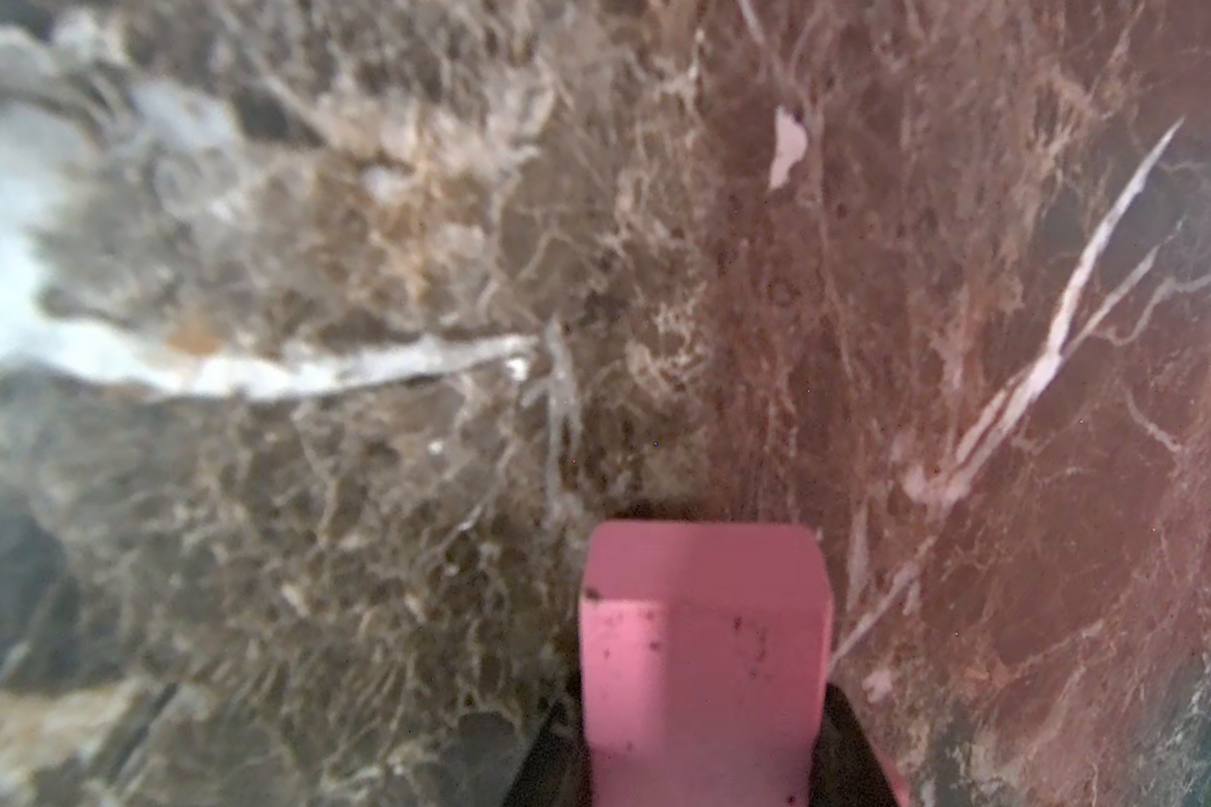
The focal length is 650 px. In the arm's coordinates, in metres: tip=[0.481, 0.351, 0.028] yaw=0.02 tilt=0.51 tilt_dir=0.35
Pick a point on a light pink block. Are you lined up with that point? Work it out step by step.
Light pink block: at (704, 632)
Spot straight below the gripper: (693, 715)
Error right in the image ~ -0.006 m
Error up in the image ~ 0.026 m
Image right, in the arm's axes = (cos(yaw), sin(yaw)) = (cos(0.02), sin(0.02)) = (1.000, 0.020)
Image up, in the arm's axes = (-sin(yaw), cos(yaw)) = (-0.020, 1.000)
Move = error right * image right + error up * image up = -0.006 * (1.000, 0.020) + 0.026 * (-0.020, 1.000) = (-0.007, 0.026) m
New position = tip + move = (0.481, 0.351) + (-0.007, 0.026) = (0.474, 0.377) m
Length of the move = sqrt((-0.007)**2 + 0.026**2) = 0.027 m
Lined up (within 0.02 m)? 0.027 >= 0.02, so no
